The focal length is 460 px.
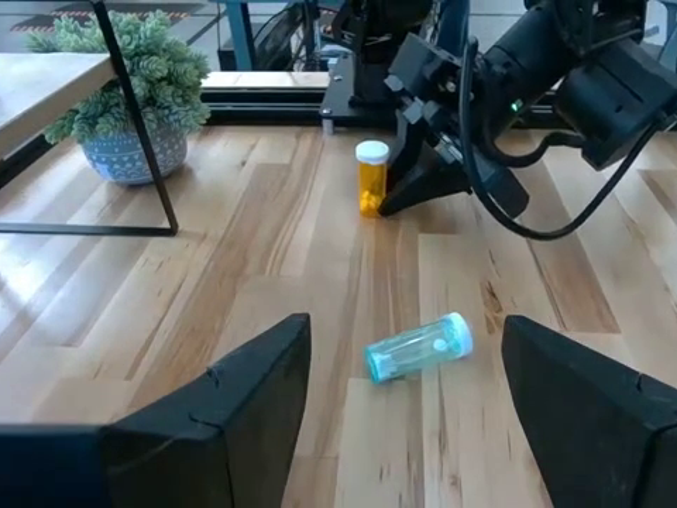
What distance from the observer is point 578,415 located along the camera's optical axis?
7.3 centimetres

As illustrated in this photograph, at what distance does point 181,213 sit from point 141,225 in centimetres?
3.4

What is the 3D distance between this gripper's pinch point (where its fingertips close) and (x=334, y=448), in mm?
161

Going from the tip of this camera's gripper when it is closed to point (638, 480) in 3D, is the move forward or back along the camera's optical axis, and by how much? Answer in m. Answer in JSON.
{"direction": "back", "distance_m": 0.049}

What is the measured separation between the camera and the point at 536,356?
0.086 m

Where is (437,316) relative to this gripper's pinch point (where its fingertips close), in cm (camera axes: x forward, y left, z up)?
(20.1, -5.0, -2.3)

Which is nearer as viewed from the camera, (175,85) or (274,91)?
(175,85)

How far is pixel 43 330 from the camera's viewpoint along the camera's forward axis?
32.4 cm

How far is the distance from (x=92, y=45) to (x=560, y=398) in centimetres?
42.9

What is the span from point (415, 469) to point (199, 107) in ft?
1.227

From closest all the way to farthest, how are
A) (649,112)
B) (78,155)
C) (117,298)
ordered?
(649,112)
(117,298)
(78,155)

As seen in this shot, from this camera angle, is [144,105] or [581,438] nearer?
[581,438]

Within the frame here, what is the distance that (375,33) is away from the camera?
0.478m

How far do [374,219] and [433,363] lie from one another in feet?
0.526

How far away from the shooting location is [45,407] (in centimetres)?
27.7

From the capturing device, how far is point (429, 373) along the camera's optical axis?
10.81 inches

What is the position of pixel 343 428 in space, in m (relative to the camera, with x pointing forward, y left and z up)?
(0.252, -0.003, -0.096)

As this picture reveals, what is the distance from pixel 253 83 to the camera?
0.641 meters

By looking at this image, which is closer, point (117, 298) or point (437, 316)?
point (437, 316)

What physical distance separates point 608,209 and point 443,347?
235mm

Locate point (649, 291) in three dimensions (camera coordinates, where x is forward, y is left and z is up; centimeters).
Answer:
(31.2, -22.5, -2.7)

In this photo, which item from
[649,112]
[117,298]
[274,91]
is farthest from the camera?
[274,91]

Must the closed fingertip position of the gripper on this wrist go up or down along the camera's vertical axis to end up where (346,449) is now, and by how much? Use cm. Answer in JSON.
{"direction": "down", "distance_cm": 8.4}

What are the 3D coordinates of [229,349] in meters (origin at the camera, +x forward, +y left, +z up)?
(0.301, 0.070, -0.062)

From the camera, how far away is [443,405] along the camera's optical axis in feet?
0.844

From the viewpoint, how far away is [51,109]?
0.843 ft

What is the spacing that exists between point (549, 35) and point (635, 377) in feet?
0.925
